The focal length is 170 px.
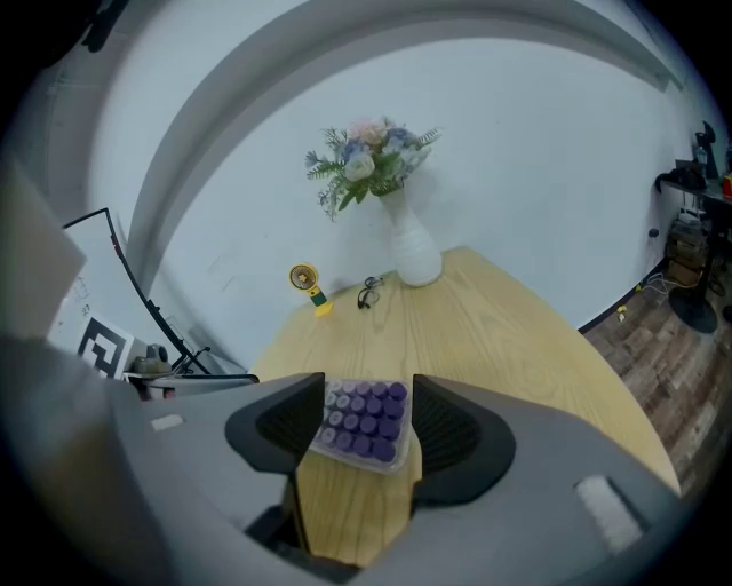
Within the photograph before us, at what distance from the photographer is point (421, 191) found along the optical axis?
0.40 m

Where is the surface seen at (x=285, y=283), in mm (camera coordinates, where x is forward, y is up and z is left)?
(563, 15, 291)

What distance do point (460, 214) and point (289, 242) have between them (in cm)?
50.1

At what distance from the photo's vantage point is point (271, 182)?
0.42m

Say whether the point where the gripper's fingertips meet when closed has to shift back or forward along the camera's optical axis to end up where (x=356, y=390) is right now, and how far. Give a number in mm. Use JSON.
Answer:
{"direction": "forward", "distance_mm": 64}

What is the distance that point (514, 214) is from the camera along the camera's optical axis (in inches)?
15.30

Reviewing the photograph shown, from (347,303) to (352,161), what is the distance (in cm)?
32.4

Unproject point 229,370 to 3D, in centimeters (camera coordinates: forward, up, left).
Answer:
(76.9, -47.1, 79.8)

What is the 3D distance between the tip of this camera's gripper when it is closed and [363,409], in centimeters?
7.6

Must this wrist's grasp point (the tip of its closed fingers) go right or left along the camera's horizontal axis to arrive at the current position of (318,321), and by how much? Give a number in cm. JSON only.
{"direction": "left", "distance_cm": 12.4}

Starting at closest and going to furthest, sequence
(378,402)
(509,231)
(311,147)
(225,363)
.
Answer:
1. (378,402)
2. (311,147)
3. (509,231)
4. (225,363)

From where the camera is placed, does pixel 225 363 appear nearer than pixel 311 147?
No

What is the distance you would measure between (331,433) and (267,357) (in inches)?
12.97

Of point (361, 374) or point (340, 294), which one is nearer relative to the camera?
point (361, 374)

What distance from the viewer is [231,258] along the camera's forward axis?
1.766 feet

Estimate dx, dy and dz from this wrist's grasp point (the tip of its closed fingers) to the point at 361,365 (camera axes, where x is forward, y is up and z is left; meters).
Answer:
(0.130, -0.060, 0.003)

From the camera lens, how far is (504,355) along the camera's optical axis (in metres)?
0.15

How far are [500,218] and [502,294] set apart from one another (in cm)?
31.8

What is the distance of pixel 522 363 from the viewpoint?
0.14 meters

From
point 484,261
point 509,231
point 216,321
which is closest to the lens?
point 484,261

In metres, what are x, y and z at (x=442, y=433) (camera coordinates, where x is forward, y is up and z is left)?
(0.062, -0.067, -0.034)

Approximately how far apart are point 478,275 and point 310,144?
1.682 feet

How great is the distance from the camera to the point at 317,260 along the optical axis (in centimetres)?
51.6

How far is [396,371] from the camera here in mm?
204

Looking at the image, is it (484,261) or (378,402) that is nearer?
(378,402)

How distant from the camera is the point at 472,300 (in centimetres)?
25.0

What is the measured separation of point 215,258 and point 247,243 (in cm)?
20.0
